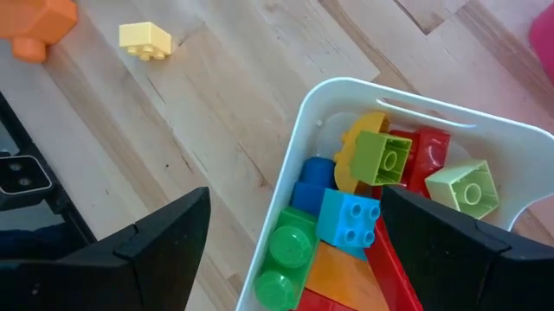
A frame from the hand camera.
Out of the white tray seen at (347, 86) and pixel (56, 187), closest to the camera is the white tray seen at (347, 86).
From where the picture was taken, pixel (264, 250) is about 0.18 metres away.
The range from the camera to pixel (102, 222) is 0.29 metres.
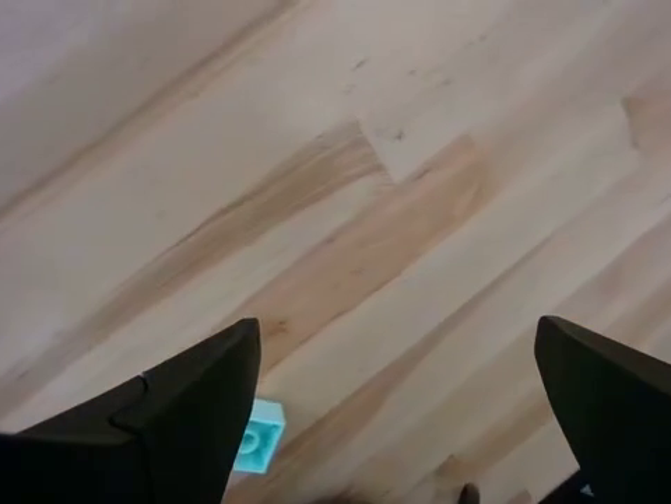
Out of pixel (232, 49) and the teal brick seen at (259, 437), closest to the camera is pixel (232, 49).
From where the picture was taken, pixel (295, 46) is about 0.21 metres away.
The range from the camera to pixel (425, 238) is 0.25 metres.
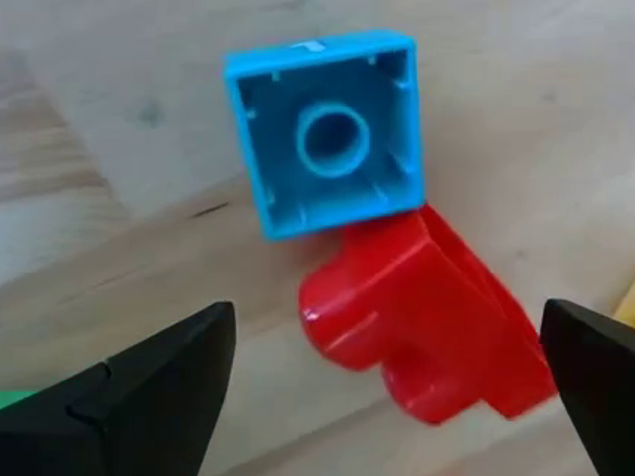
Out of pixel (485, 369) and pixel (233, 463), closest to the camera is pixel (485, 369).
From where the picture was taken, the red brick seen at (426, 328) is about 0.10 metres away.
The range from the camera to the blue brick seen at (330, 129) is 0.09 metres.
